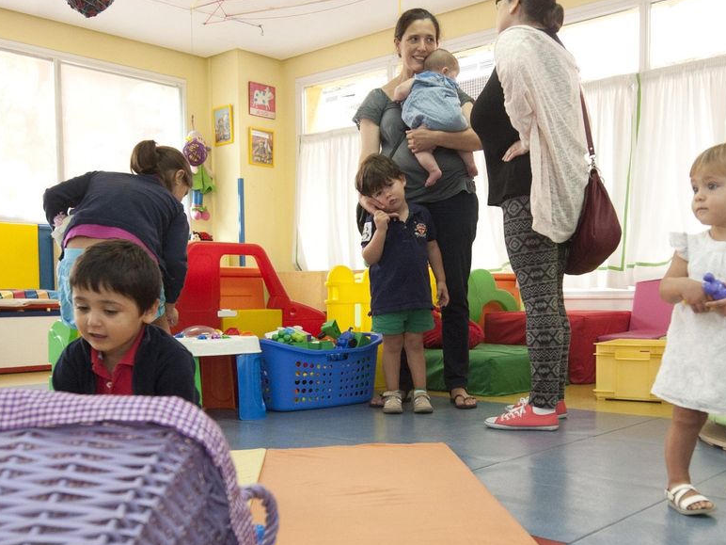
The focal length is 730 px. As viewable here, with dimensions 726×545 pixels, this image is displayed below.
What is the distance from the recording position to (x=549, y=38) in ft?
8.21

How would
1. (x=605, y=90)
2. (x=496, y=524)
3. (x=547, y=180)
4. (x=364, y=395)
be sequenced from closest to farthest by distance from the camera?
(x=496, y=524) → (x=547, y=180) → (x=364, y=395) → (x=605, y=90)

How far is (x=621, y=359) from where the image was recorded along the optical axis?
3.61m

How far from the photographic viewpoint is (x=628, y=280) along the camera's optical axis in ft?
16.3

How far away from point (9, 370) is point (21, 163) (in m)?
1.89

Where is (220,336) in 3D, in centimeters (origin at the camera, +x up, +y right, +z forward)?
(-28, -61, 327)

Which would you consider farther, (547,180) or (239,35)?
(239,35)

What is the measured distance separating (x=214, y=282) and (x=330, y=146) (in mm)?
3695

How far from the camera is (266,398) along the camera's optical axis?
3384 mm

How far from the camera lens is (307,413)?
3.22m

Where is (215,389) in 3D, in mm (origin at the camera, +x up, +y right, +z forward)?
(-532, -664, 3432)

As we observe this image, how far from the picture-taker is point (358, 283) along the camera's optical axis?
14.2 ft

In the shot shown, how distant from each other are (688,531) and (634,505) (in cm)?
20

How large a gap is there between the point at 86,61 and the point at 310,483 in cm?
604

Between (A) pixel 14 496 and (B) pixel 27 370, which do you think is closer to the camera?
(A) pixel 14 496

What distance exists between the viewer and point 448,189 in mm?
3121

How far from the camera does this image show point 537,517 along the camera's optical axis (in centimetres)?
161

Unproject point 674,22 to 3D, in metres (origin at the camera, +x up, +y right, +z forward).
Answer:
(1.77, 2.20, 4.99)

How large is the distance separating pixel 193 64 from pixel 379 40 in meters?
2.02

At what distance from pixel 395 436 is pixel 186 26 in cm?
535

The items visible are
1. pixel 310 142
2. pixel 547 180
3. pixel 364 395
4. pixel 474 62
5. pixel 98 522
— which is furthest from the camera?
pixel 310 142

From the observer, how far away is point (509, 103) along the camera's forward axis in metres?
2.46

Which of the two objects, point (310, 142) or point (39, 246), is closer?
point (39, 246)
